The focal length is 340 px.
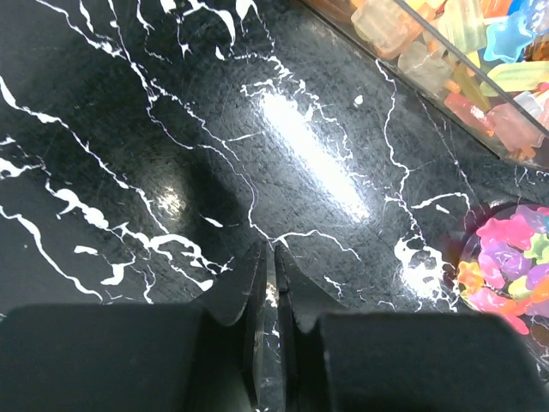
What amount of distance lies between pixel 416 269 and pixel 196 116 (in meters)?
0.167

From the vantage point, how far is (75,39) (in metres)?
0.148

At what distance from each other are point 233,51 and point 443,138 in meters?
0.128

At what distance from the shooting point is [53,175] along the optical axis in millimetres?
163

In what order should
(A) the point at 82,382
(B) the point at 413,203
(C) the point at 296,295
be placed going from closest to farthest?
(A) the point at 82,382
(C) the point at 296,295
(B) the point at 413,203

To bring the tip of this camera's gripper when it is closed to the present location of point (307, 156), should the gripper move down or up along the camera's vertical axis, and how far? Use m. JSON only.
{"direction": "up", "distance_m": 0.048}

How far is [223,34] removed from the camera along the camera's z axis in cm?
15.8

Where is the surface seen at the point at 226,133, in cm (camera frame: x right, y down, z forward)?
(-2.6, -3.9, 17.2)

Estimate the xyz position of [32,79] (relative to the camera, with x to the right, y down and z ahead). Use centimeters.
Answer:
(-11.0, -5.9, 15.0)

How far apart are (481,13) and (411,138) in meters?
0.065

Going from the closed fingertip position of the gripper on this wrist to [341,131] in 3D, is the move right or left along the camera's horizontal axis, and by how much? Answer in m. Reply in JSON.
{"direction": "right", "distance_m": 0.038}

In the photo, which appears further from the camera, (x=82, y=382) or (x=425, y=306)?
(x=425, y=306)

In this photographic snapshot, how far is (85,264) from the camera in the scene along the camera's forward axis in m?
0.180

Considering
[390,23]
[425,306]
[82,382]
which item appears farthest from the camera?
[425,306]

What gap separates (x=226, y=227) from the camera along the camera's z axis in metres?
0.187

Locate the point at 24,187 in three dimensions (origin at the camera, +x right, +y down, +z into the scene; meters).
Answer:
(-0.123, -0.011, 0.163)

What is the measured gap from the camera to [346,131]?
0.600ft

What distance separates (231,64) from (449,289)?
20.2cm

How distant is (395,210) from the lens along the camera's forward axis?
0.667 ft

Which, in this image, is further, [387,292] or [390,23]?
[387,292]

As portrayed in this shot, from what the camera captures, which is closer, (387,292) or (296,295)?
(296,295)

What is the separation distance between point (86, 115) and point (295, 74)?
10.4 centimetres

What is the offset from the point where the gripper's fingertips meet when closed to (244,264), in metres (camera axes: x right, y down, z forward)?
(-0.009, 0.000, -0.035)

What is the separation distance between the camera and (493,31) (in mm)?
156

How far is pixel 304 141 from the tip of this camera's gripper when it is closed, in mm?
66

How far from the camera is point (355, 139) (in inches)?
7.29

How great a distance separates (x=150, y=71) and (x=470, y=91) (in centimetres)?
15.5
